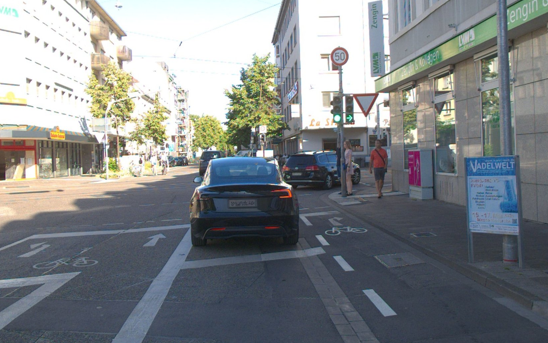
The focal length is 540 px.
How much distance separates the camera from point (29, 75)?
36.1 m

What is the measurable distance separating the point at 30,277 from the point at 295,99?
1775 inches

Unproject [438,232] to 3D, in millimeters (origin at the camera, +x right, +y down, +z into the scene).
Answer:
(2745, 970, 9041)

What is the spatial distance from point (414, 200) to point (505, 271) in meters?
8.61

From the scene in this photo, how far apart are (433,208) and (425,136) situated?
347cm

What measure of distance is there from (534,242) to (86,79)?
1938 inches

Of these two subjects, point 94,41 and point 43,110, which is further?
point 94,41

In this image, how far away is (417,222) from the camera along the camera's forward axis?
1050 cm

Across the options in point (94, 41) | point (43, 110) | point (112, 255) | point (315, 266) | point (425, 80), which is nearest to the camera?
point (315, 266)

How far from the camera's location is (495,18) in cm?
1006

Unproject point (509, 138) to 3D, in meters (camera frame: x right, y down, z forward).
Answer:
(2.84, -0.38, 6.53)

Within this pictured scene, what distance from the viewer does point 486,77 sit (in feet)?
38.5

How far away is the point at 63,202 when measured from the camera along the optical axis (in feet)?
58.9

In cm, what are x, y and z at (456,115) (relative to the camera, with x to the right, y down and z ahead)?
(485, -142, 1428)

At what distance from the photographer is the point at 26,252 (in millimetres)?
8812

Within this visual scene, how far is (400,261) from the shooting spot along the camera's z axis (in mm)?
7428

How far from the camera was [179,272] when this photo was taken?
714 cm

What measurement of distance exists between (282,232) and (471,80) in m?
6.50

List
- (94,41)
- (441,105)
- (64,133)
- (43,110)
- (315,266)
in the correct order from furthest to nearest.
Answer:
(94,41) > (64,133) > (43,110) > (441,105) > (315,266)

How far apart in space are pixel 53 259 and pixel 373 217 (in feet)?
21.2

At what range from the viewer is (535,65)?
31.5 feet

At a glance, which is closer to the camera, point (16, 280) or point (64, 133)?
point (16, 280)

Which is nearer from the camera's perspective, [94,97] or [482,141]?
[482,141]
